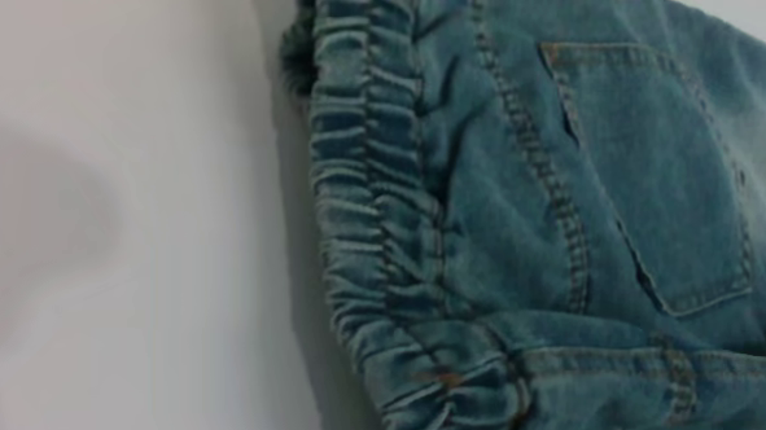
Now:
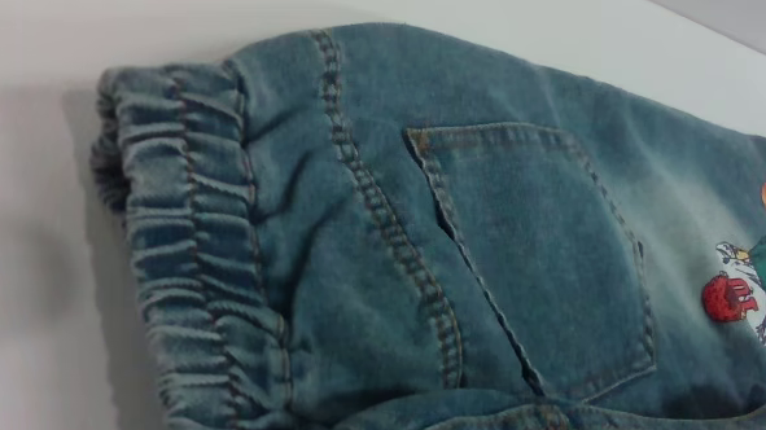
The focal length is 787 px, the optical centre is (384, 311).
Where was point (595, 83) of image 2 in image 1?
[705, 16]
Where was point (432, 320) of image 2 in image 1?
[559, 221]
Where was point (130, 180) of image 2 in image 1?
[318, 68]
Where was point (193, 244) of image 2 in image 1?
[363, 130]
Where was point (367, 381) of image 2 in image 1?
[507, 267]
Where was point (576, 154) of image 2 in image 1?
[687, 81]
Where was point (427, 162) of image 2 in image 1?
[557, 74]
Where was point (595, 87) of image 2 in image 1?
[705, 20]
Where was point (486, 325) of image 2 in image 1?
[609, 229]
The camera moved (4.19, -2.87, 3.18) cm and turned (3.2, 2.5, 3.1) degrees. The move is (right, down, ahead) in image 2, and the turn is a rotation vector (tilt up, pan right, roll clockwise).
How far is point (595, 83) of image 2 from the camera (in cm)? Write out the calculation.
Same point in image 1: (705, 16)
Lens distortion: small
Without the rotation = (705, 16) rotated by (-3.2, -2.5, -3.1) degrees = (645, 54)
Shift in x = 645 - 595 = 50 px
Pixels from centre = 645 - 384 = 261 px
Depth = (focal length * move right - pixels from centre * move ahead) / shift = (787 * 4.19 - 261 * 3.18) / 50 = (3297.53 - 829.98) / 50 = 2467.55 / 50 = 49.4 cm
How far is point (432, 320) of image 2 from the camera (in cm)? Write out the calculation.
Same point in image 1: (559, 221)
Lens distortion: small
Without the rotation = (559, 221) rotated by (-3.2, -2.5, -3.1) degrees = (519, 258)
Shift in x = 519 - 432 = 87 px
Pixels from centre = 519 - 384 = 135 px
Depth = (focal length * move right - pixels from centre * move ahead) / shift = (787 * 4.19 - 135 * 3.18) / 87 = (3297.53 - 429.3) / 87 = 2868.23 / 87 = 33.0 cm
